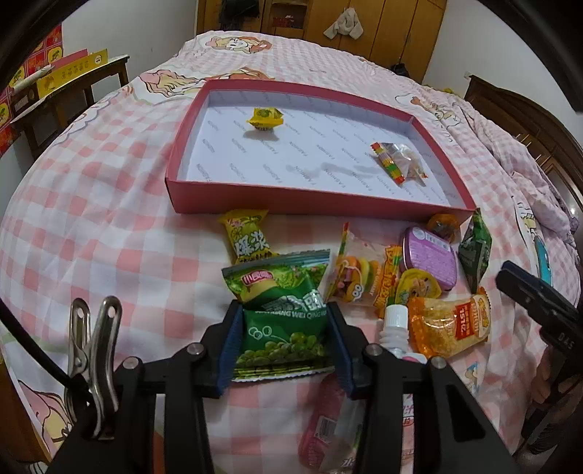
Query: Distance of point (212, 305) from the lens? [cm] Round it. Format: JSON
Result: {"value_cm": 12}
Query: Determine whether point (239, 393) is located at a distance greater than 20 cm from the camera. Format: JSON
Result: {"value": false}
Query: Checking: how far is point (136, 309) from my camera right now? [cm] Round it. Format: JSON
Result: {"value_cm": 10}
Query: Could you check which is nearer to the camera, point (332, 327) or point (261, 94)? Format: JSON
Result: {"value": "point (332, 327)"}
Query: point (331, 334) further than 15 cm from cam
Format: JSON
Result: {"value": false}
